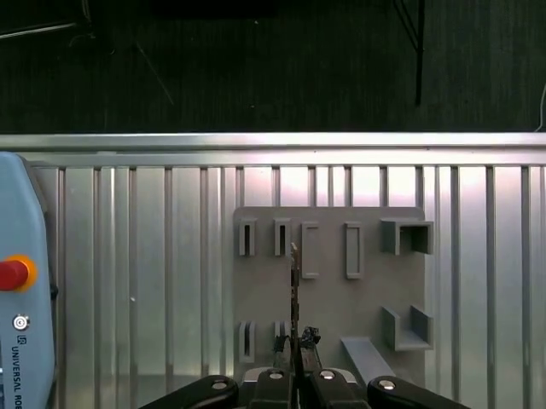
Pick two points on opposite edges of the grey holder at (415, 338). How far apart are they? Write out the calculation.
Real span ≈ 4.8 cm
Edges: (382, 329), (432, 328)
Span in the image = √((432 - 382)² + (329 - 328)²) = 50 px
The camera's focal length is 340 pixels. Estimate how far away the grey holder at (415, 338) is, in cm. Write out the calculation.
Distance = focal length × real span / span in the image = 340 × 4.8 / 50 = 32.6 cm
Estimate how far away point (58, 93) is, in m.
1.182
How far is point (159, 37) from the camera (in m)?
1.181
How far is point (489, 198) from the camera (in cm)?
37.5
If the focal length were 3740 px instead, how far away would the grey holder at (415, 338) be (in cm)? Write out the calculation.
Distance = focal length × real span / span in the image = 3740 × 4.8 / 50 = 359.0 cm
